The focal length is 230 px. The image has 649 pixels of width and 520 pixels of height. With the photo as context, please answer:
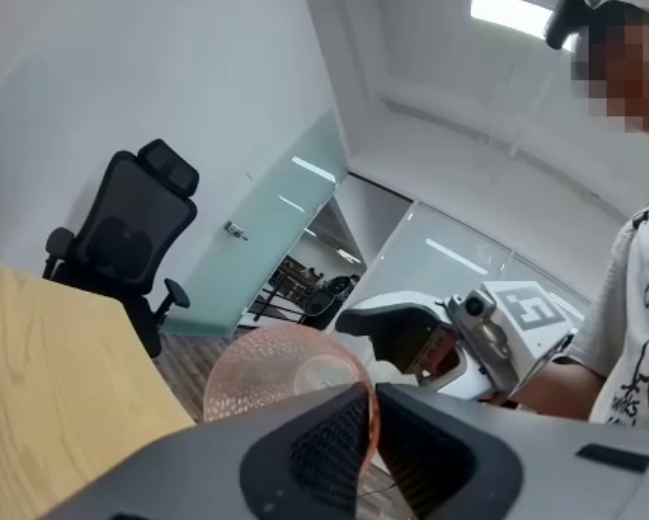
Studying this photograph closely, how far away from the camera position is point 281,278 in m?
3.60

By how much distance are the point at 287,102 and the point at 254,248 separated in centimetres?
126.5

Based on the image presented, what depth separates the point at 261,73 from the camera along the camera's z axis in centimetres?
132.1

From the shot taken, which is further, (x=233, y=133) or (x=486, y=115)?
(x=486, y=115)

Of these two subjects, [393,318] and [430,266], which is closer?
[393,318]

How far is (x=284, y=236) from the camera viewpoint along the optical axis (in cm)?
235.3

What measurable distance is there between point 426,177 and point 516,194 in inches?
40.16

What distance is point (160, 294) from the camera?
62.32 inches

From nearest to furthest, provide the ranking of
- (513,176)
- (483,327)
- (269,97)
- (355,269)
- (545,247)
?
1. (483,327)
2. (269,97)
3. (545,247)
4. (513,176)
5. (355,269)

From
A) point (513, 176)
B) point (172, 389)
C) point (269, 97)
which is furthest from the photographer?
point (513, 176)

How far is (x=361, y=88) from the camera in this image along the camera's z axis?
2201 mm

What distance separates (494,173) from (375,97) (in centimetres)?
165.3

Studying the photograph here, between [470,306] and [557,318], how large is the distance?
8.1 cm

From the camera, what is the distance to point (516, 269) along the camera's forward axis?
1.67 meters

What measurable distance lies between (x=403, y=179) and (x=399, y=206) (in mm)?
315

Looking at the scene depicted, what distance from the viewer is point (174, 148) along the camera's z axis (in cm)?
122.0

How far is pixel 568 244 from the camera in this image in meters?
1.56

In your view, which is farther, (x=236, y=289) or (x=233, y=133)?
(x=236, y=289)

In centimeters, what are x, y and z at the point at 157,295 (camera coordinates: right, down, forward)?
(-126.1, 24.7, 156.9)

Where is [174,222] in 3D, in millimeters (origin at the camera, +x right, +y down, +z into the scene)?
(-810, -202, 1156)

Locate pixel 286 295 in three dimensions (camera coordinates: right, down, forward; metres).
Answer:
(-0.654, 0.592, 3.844)

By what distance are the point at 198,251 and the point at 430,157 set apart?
97.43 inches

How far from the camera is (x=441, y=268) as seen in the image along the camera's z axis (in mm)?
1906
